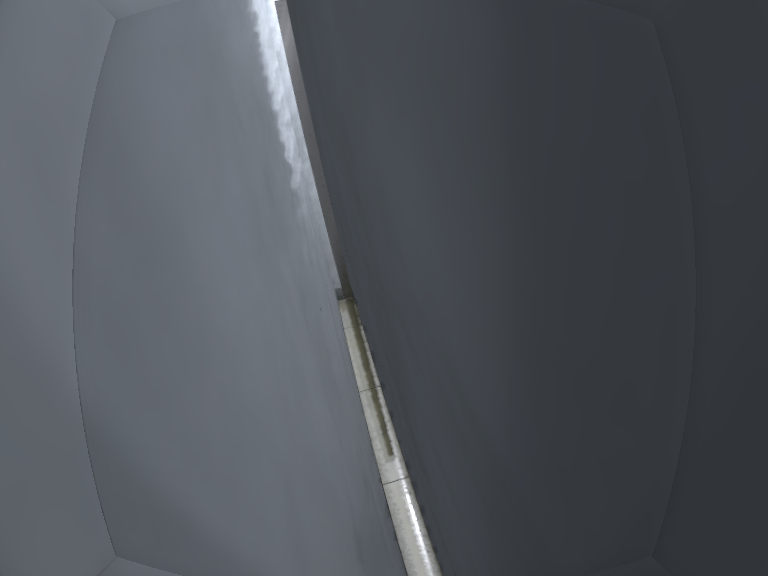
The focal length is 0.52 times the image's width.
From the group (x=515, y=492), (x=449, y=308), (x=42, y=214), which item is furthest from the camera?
(x=449, y=308)

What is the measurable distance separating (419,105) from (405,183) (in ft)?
0.253

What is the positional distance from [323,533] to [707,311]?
298 millimetres

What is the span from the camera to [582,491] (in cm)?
10.2

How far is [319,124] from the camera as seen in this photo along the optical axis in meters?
1.285

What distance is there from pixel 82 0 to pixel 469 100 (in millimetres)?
141

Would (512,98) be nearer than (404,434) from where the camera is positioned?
Yes

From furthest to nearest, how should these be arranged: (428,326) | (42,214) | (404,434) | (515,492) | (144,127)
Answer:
(404,434) > (428,326) > (515,492) > (144,127) > (42,214)

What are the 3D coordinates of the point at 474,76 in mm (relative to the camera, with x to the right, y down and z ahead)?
(28, -65, 108)

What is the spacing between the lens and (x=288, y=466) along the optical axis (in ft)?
0.776

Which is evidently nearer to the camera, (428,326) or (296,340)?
(428,326)

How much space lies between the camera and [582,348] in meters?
0.092

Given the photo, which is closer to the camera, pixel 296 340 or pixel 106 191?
pixel 106 191

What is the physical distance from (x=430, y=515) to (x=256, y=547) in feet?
2.865

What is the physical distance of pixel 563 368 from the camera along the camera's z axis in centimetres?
10.4

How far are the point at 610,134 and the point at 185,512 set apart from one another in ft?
0.479

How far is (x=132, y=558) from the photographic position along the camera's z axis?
0.211 ft

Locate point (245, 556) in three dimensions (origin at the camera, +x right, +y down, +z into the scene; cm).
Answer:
(-5.4, 10.5, 12.4)

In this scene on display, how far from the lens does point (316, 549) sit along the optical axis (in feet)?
0.739

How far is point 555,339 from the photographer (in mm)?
105

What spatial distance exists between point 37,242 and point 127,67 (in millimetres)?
101

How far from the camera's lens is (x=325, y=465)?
374mm

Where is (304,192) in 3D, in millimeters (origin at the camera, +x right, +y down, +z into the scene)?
(-356, -427, 1718)
